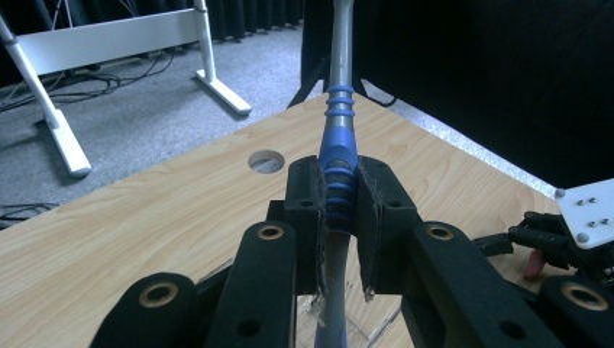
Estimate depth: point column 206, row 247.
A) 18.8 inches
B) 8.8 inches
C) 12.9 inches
C)
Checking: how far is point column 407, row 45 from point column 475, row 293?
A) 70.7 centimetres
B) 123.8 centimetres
B)
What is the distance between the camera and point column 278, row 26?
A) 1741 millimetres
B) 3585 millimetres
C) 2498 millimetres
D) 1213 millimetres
C)
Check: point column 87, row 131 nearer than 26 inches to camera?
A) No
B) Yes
A)
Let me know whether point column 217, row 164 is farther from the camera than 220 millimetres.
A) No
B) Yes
B)
